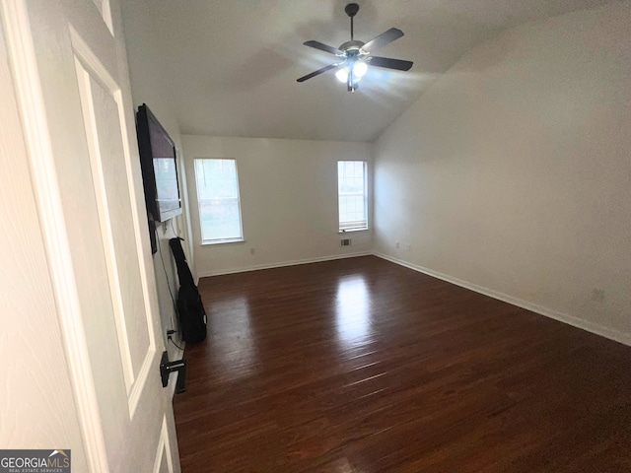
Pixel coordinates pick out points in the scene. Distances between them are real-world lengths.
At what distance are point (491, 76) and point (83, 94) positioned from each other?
4033mm

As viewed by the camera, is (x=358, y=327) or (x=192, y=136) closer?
(x=358, y=327)

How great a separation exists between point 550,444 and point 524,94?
3196mm

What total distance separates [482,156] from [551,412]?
2815 mm

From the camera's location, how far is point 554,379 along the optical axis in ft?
6.39

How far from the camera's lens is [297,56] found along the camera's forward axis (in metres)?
3.00

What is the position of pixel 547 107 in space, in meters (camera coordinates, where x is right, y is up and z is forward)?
(2.37, 1.31, 2.70)

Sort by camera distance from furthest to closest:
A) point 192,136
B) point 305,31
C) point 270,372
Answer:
point 192,136, point 305,31, point 270,372

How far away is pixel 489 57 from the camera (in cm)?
314

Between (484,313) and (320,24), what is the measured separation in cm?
351

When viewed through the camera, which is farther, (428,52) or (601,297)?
(428,52)

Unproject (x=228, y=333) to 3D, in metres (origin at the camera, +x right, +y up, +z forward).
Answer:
(-0.91, -1.02, 2.76)

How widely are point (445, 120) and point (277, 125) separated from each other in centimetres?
257

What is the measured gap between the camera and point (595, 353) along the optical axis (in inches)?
87.9

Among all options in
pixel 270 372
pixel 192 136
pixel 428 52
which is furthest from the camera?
pixel 192 136

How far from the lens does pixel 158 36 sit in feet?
8.04

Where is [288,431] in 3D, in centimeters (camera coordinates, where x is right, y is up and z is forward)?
(-17, -119, 161)

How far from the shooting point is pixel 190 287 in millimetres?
2516

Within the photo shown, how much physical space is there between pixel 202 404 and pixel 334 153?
14.9 ft

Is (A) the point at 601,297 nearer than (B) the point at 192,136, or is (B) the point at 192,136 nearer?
(A) the point at 601,297

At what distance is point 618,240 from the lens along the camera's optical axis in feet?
7.69

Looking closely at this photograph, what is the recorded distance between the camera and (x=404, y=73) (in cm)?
356

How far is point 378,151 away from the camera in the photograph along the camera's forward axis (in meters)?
5.34
